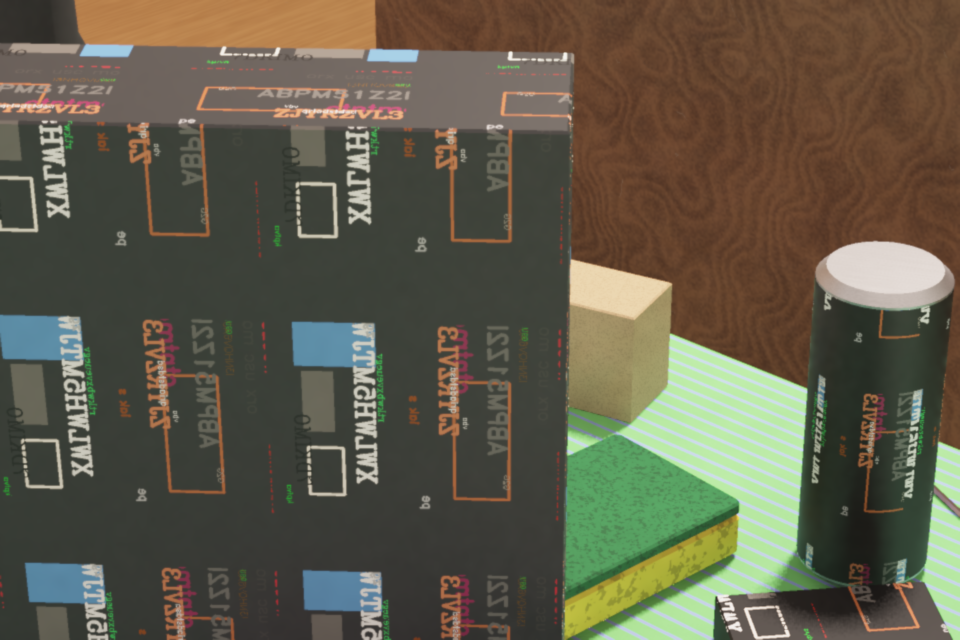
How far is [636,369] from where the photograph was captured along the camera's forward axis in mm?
1071

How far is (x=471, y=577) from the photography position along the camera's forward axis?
725 millimetres

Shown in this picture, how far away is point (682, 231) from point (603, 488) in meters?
0.436

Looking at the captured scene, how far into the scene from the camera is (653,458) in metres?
1.003

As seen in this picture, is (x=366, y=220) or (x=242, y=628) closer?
(x=366, y=220)

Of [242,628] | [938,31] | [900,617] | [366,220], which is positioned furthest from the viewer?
[938,31]

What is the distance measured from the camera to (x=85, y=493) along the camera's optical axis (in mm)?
719

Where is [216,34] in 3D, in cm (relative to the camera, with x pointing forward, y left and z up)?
(346.9, 38.2, 41.4)

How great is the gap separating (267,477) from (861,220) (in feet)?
2.150

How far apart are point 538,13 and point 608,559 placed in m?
0.552

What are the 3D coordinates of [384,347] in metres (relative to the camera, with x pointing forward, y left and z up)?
(0.690, 0.028, -0.008)

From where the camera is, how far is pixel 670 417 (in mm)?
1086

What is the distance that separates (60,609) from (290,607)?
0.072m

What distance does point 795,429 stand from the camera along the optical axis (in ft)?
3.530

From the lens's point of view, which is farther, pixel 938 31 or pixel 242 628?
pixel 938 31

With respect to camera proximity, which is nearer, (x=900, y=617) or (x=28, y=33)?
(x=28, y=33)

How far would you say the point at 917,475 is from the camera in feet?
3.077

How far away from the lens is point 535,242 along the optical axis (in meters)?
0.672

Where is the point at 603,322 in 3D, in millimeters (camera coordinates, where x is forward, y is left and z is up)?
(1064, -55, -1)

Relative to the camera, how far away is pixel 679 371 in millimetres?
1124

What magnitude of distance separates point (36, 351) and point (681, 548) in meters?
0.343

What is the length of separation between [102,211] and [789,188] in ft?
2.334

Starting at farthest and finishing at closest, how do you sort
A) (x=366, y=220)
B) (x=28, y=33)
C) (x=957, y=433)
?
(x=957, y=433), (x=28, y=33), (x=366, y=220)
